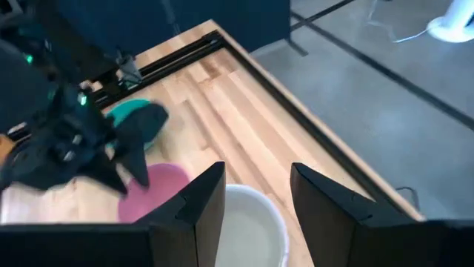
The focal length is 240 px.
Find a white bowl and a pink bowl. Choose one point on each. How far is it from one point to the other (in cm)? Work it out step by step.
White bowl: pixel (254, 243), depth ~ 43.3 cm
Pink bowl: pixel (167, 174), depth ~ 50.6 cm
Difference across the image ~ 20.9 cm
Depth difference = 50.6 - 43.3 = 7.3 cm
Straight-line distance = sqrt(difference across the image**2 + depth difference**2) = sqrt(20.9**2 + 7.3**2) = 22.1 cm
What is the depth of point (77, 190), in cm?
58.2
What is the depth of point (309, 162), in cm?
50.4
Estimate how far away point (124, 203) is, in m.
0.467
